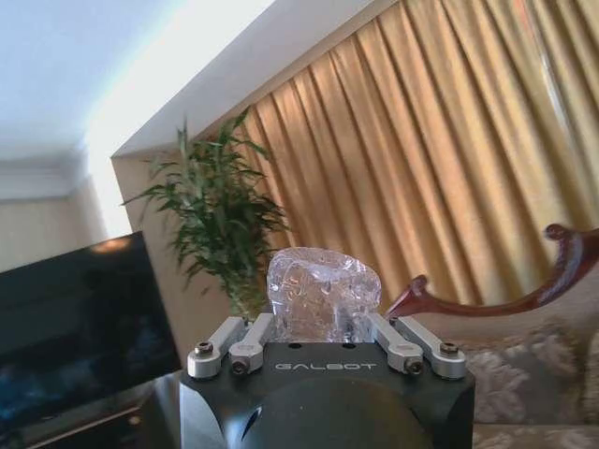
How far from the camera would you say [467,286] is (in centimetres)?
204.3

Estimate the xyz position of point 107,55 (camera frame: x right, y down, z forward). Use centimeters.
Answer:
(-99.4, -90.5, 191.4)

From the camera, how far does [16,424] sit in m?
2.08

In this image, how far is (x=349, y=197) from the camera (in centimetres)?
242.5

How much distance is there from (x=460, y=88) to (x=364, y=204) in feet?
2.79

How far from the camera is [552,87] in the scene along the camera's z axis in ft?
5.58

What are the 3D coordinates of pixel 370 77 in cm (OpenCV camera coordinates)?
(45.5, -91.7, 223.0)

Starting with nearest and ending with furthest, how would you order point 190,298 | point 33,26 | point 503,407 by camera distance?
point 503,407 → point 33,26 → point 190,298

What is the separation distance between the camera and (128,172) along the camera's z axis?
8.977 ft

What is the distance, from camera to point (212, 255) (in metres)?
2.12

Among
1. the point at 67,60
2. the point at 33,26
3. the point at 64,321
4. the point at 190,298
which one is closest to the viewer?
the point at 33,26

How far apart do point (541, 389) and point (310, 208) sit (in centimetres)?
173.0

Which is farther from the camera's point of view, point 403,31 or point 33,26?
point 403,31

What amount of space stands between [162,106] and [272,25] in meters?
0.85

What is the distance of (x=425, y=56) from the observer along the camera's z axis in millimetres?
2025

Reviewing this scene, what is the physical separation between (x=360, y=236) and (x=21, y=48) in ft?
6.75

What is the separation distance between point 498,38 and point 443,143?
1.822 feet

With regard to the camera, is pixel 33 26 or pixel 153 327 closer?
pixel 33 26

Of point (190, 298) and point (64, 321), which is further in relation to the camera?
point (190, 298)

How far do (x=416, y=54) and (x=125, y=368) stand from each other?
254.3cm

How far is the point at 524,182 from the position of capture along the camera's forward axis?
181.5 centimetres

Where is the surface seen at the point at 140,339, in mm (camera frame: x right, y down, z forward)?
(-979, 711, 2304)

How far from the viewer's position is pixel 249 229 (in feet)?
6.96
